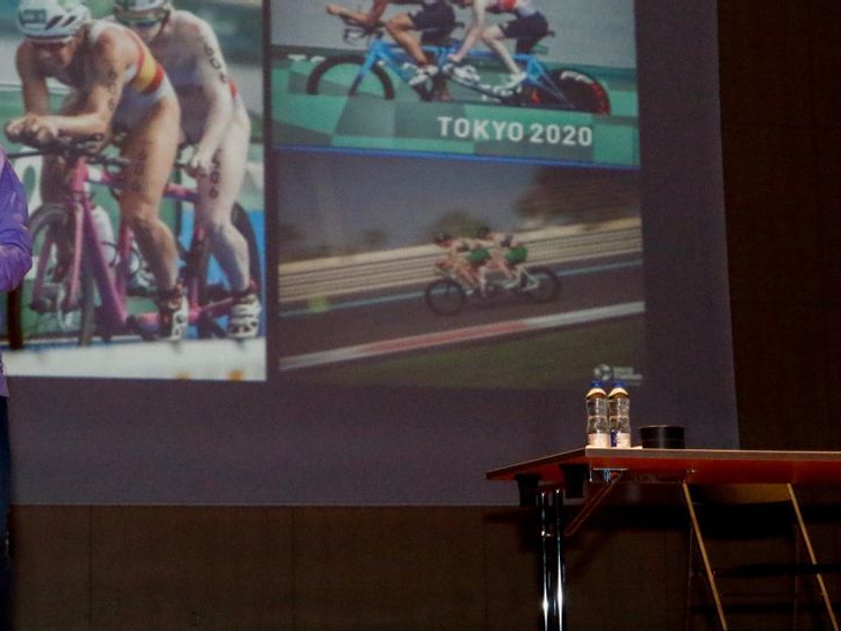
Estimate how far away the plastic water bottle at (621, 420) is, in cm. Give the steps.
Endpoints: (618, 385), (620, 448)
Actual span: about 15.8 cm
Span in pixels = sqrt((620 - 618)^2 + (448 - 385)^2) = 63 px
Focal length: about 1450 px
Distance = focal length * actual span / span in pixels = 1450 * 15.8 / 63 = 363.7 cm
